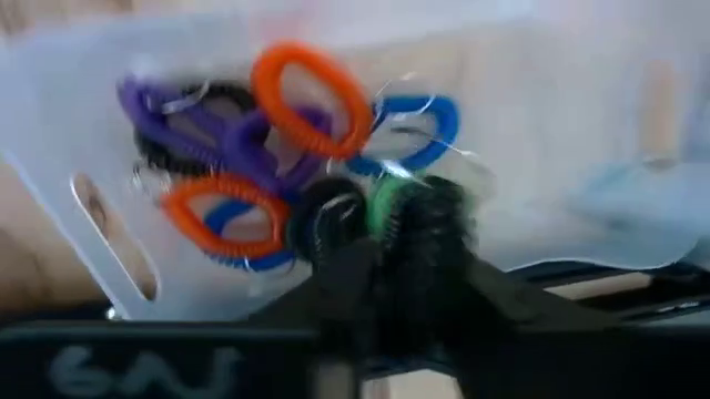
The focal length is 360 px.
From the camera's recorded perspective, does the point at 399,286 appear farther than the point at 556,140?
No

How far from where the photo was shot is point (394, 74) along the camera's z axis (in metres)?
0.162

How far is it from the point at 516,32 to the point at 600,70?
0.049 m

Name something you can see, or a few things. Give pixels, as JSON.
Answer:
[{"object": "green ring", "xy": [383, 207]}]

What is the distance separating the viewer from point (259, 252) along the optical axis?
0.171 m

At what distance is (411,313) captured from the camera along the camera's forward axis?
89 millimetres

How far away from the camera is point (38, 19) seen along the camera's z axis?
14.9 cm

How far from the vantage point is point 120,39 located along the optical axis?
154mm

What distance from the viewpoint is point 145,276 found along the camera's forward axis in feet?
0.648

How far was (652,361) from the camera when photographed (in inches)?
1.35

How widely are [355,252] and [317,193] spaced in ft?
0.220

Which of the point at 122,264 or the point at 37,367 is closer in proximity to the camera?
the point at 37,367

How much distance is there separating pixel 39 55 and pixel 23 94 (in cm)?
1.8

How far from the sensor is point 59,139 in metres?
0.162

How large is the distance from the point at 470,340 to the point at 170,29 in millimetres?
167

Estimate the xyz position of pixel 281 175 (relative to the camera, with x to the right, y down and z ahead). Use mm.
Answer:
(-33, -12, 156)

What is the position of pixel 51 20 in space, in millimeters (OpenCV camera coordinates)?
(-129, -77, 149)

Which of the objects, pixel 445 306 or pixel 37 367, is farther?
pixel 445 306
